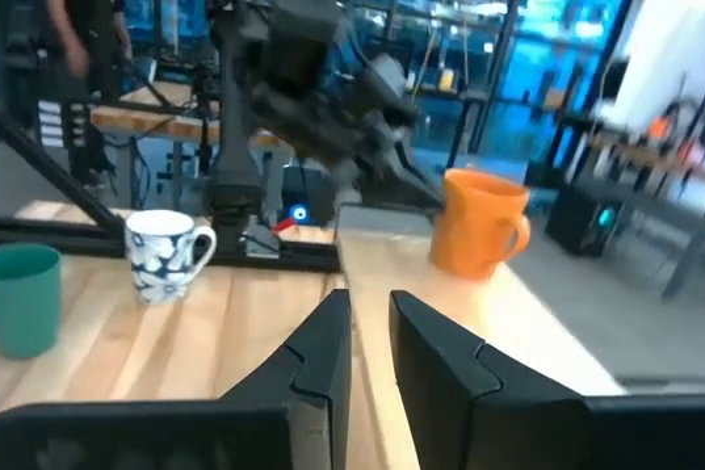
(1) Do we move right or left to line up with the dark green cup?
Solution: Left.
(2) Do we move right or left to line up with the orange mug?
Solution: Right.
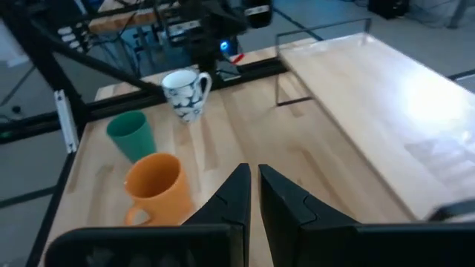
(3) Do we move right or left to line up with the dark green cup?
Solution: Left.
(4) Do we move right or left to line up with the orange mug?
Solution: Left.
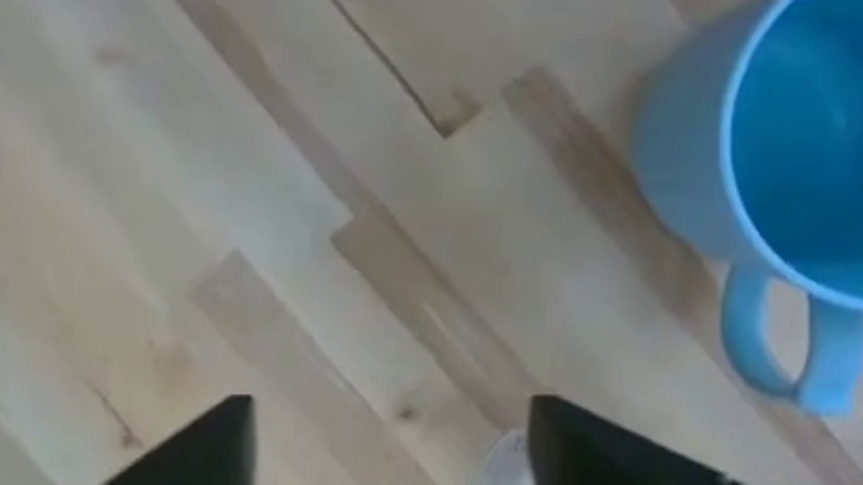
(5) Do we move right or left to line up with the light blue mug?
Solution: Right.
